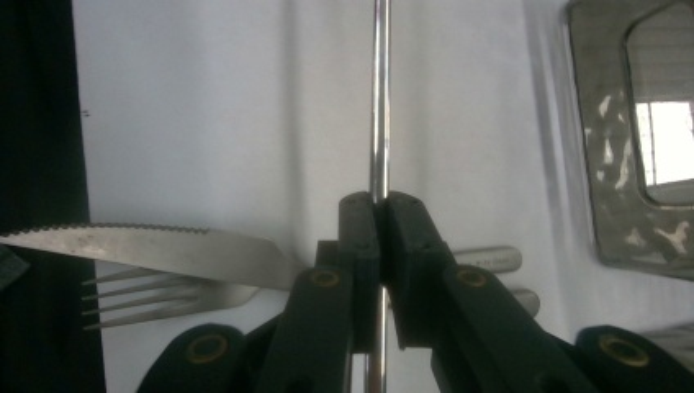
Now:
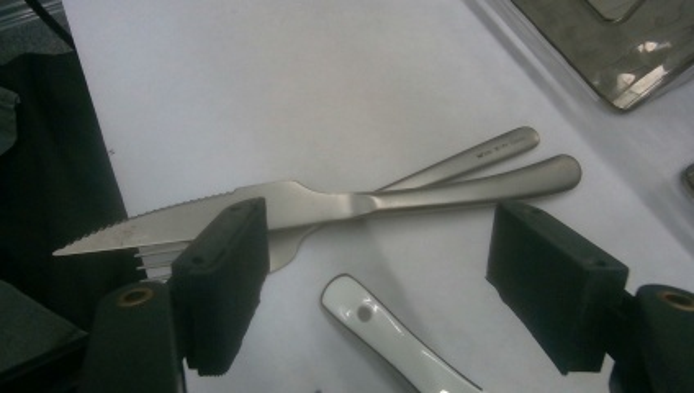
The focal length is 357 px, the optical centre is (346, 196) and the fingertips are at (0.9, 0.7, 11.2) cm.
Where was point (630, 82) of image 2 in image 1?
[632, 248]
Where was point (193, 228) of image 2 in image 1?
[155, 257]
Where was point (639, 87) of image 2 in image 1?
[635, 255]
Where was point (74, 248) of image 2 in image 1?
[19, 239]
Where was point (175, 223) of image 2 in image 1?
[137, 246]
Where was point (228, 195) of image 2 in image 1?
[200, 233]
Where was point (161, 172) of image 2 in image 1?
[136, 162]
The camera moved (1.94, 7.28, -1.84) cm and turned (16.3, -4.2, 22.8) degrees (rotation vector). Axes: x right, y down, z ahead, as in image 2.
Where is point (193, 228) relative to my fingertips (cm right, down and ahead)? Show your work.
In image 1: (155, 257)
Lens distortion: small
Corrected for the turn = (155, 257) rotated by (-16.3, 4.2, -22.8) degrees = (228, 437)
Parallax in y = 437 − 228 = 209 px
Pixels from centre = 437 − 196 = 241 px
Depth = (focal length × move down − pixels from centre × move ahead) / parallax = (357 × 7.28 − 241 × (-1.84)) / 209 = (2598.96 − (-443.44)) / 209 = 3042.4 / 209 = 14.6 cm
Right of the camera = (x − centre x) × depth / focal length = (193 − 346) × 14.6 / 357 = -6.3 cm
Down from the camera = (y − centre y) × depth / focal length = (228 − 196) × 14.6 / 357 = 1.3 cm
From the fingertips = (right, down, depth) − fingertips = (-6.3, 1.3, 14.6) − (0.9, 0.7, 11.2) = (-7.2, 0.6, 3.4) cm
Between the fingers? no
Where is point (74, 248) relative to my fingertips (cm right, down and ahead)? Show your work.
In image 1: (19, 239)
Lens distortion: small
Corrected for the turn = (19, 239) rotated by (-16.3, 4.2, -22.8) degrees = (90, 472)
Parallax in y = 472 − 248 = 224 px
Pixels from centre = 472 − 196 = 276 px
Depth = (focal length × move down − pixels from centre × move ahead) / parallax = (357 × 7.28 − 276 × (-1.84)) / 224 = (2598.96 − (-507.84)) / 224 = 3106.8 / 224 = 13.9 cm
Right of the camera = (x − centre x) × depth / focal length = (74 − 346) × 13.9 / 357 = -10.6 cm
Down from the camera = (y − centre y) × depth / focal length = (248 − 196) × 13.9 / 357 = 2.0 cm
From the fingertips = (right, down, depth) − fingertips = (-10.6, 2.0, 13.9) − (0.9, 0.7, 11.2) = (-11.5, 1.3, 2.7) cm
Between the fingers? no
